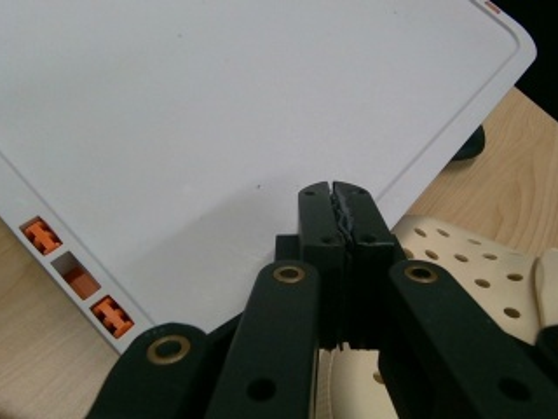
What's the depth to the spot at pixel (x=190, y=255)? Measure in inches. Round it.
approx. 4 inches
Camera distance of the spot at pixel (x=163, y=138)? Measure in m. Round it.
approx. 0.12 meters
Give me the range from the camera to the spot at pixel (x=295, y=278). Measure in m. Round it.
approx. 0.07 meters
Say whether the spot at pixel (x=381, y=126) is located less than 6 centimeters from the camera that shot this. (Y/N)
N
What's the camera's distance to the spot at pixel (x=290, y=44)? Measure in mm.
approx. 150 millimeters
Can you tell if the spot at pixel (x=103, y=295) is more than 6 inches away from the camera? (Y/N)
N
